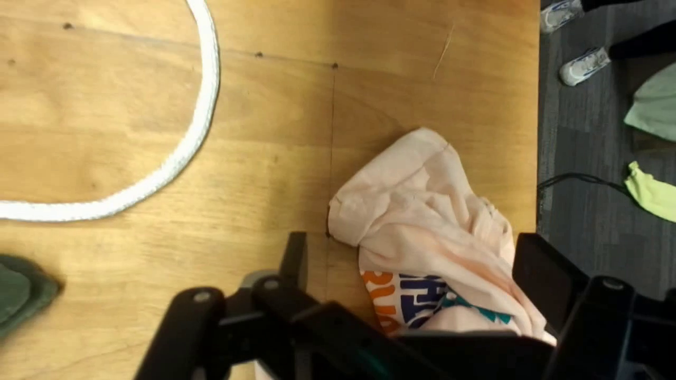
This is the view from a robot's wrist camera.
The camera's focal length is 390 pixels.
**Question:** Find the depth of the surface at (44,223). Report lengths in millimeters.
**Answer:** approximately 290mm

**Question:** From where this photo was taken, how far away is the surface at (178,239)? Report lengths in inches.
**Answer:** approximately 12.4in

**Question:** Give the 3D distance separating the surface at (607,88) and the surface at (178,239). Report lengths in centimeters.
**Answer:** approximately 175.9cm

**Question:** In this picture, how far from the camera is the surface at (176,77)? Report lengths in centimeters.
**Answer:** approximately 31.8cm

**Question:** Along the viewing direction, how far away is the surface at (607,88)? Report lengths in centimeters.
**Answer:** approximately 153.1cm

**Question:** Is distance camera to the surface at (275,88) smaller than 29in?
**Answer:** yes

